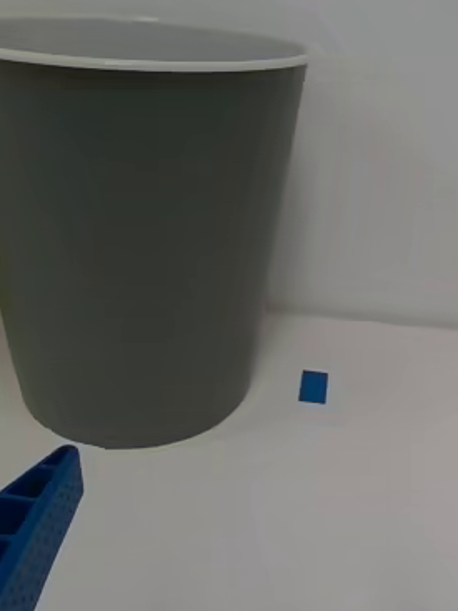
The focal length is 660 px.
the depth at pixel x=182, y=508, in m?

Around 0.37 m.

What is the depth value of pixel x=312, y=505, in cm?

Close to 37 cm.

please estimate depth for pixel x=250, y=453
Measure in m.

Roughly 0.41 m.

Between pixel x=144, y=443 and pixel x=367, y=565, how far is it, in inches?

Around 6 in, point to point.

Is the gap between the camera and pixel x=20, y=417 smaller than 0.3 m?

Nope.

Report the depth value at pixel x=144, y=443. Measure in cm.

41 cm.

